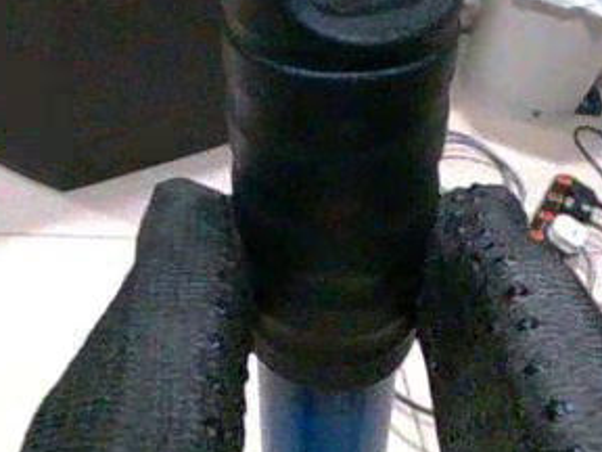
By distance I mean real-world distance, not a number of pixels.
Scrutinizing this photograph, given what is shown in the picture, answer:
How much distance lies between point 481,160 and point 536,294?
1.179m

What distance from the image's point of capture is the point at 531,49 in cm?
124.1

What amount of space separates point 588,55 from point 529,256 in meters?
1.260

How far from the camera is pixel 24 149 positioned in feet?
3.271

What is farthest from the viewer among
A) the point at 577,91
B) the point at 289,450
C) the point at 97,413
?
the point at 577,91

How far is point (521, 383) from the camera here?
6.7 centimetres

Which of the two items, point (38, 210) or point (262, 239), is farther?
point (38, 210)

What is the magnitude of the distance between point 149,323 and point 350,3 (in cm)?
3.2

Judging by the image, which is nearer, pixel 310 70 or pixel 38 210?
pixel 310 70

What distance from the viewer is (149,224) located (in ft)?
0.304

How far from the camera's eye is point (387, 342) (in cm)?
10.0

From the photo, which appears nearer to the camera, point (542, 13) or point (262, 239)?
point (262, 239)

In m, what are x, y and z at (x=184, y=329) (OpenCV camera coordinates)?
(-0.010, 0.009, 0.071)

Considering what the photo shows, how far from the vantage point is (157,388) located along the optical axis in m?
0.064

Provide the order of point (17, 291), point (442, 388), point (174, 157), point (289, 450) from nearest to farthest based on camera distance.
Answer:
point (442, 388) → point (289, 450) → point (17, 291) → point (174, 157)

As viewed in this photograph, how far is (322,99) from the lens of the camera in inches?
2.93

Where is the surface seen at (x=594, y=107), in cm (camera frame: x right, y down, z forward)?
(47.9, -19.3, 137.2)

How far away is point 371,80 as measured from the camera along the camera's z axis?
0.074 metres

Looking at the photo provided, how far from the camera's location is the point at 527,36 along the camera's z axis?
1233 mm

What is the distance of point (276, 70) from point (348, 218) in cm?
1.8

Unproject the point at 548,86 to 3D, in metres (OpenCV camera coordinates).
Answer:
(0.378, -0.213, 1.280)
